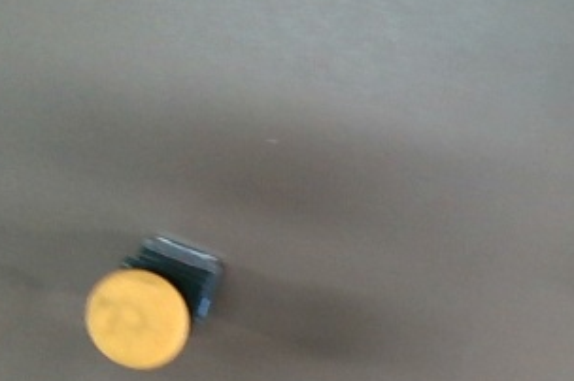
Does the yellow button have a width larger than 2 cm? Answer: Yes
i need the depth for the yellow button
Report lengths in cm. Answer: 27.8
